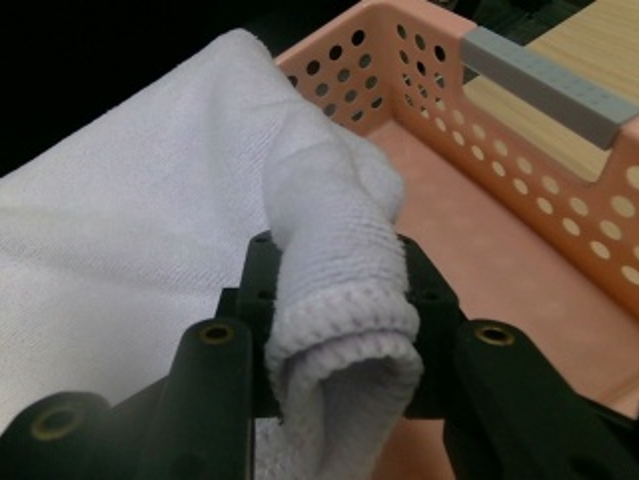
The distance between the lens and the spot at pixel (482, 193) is 24.5 centimetres.
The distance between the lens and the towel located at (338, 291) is 7.0 centimetres.
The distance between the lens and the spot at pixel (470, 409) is 7.0 centimetres.
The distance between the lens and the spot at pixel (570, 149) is 24.0 centimetres.
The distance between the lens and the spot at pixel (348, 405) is 8.5 centimetres.
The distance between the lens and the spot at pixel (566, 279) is 20.9 centimetres.
